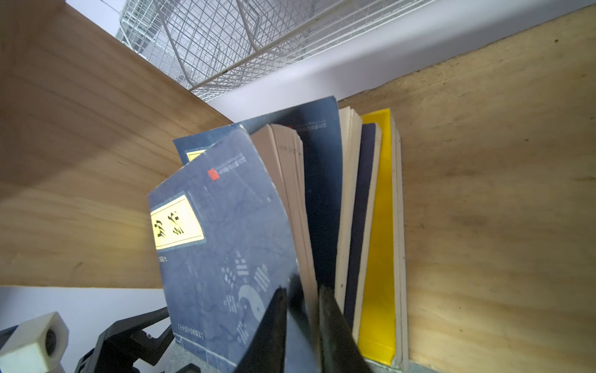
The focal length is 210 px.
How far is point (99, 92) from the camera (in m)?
0.18
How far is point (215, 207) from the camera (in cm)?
12.8
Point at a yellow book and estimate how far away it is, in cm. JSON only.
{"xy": [383, 334], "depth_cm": 10.9}
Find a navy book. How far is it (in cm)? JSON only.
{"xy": [222, 233], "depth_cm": 12.6}
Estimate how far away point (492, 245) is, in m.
0.12
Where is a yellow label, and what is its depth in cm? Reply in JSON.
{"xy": [177, 227], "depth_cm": 15.9}
